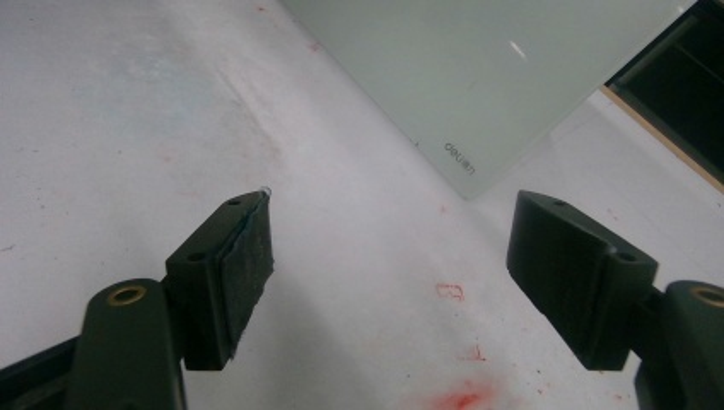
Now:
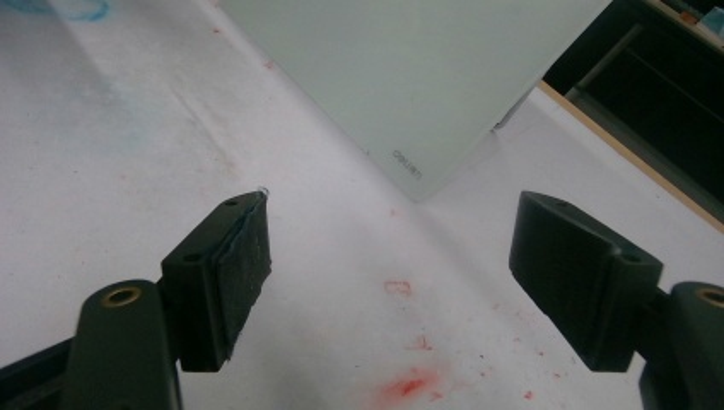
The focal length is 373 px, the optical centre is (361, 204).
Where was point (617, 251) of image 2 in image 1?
on the gripper
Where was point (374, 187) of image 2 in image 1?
[424, 181]
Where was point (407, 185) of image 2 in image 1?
[458, 181]
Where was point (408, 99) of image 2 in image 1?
[466, 88]
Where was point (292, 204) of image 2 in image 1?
[340, 195]
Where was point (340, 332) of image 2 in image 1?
[391, 337]
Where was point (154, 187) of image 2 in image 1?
[199, 171]
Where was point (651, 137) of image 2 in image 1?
[695, 140]
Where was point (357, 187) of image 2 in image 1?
[406, 180]
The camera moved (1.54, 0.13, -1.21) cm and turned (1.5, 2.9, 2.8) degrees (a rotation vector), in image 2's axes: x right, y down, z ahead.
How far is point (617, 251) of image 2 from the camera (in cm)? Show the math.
Match in image 1: it moves with the camera, so can't triangulate
Depth by eye ≈ 7.1 cm
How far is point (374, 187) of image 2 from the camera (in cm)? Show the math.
Match in image 1: (424, 181)
Lens distortion: small
Without the rotation = (424, 181) rotated by (-1.5, -2.9, -2.8) degrees = (404, 188)
Disparity in x = 404 - 374 = 30 px
Pixels from centre = 404 - 361 = 43 px
Depth = (focal length * move right - pixels from centre * move ahead) / disparity = (373 * 1.54 - 43 * (-1.21)) / 30 = (574.42 - (-52.03)) / 30 = 626.45 / 30 = 20.9 cm
